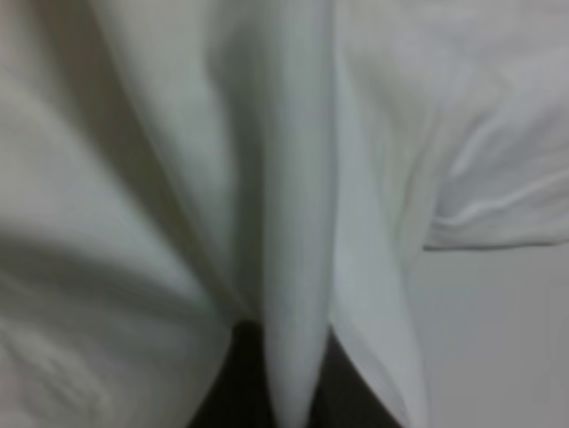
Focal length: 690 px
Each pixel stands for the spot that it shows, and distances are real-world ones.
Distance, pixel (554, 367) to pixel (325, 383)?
~19.3 cm
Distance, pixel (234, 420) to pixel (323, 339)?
~2.5 cm
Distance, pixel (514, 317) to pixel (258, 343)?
~16.8 cm
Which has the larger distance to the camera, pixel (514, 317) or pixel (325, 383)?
pixel (514, 317)
